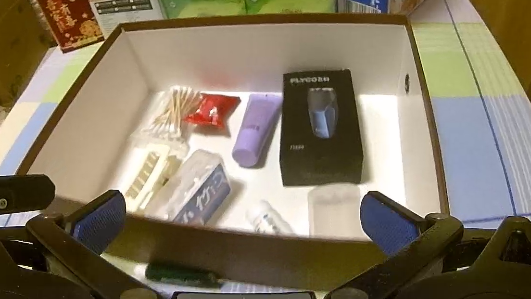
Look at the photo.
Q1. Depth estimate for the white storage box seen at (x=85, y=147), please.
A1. about 36.3 cm

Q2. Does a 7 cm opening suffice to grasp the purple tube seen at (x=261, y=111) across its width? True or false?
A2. true

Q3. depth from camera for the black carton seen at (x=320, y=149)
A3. about 32.7 cm

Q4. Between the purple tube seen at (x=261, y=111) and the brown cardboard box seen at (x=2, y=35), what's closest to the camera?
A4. the purple tube

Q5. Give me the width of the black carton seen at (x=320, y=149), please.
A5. about 7.6 cm

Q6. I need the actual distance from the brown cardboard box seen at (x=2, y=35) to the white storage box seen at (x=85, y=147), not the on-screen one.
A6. about 100.8 cm

